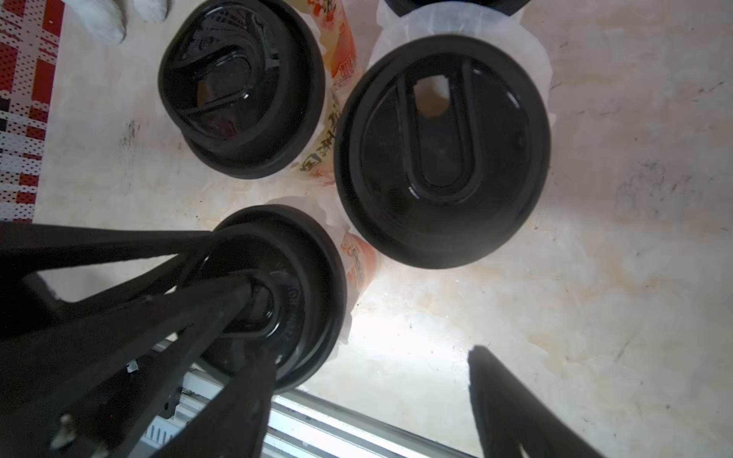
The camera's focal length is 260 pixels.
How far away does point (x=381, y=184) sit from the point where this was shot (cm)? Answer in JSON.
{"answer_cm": 10.4}

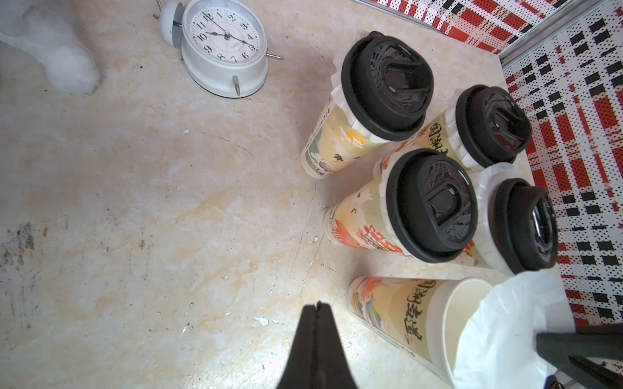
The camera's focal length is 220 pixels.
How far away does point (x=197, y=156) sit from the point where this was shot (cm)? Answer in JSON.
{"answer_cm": 28.5}

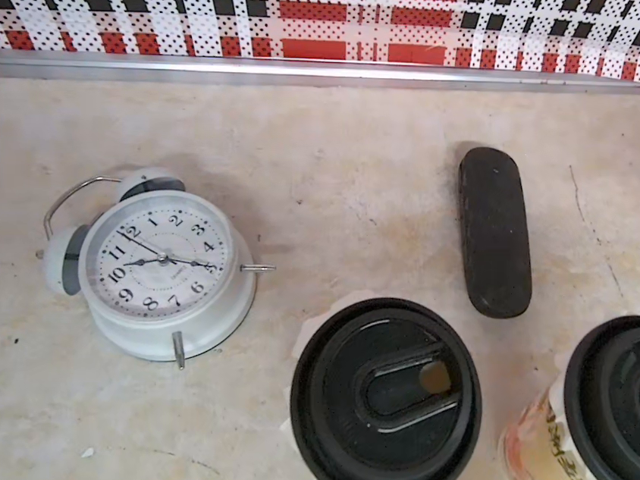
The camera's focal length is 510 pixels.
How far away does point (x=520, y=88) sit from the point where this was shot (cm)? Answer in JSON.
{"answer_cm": 56.0}

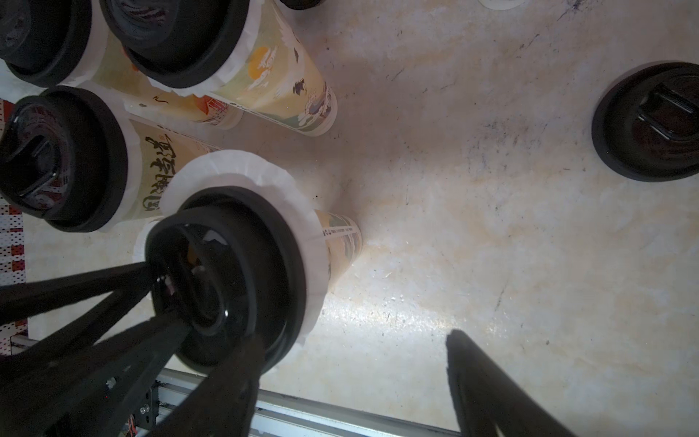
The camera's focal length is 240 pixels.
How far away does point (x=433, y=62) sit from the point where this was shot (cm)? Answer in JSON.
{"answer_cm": 26.1}

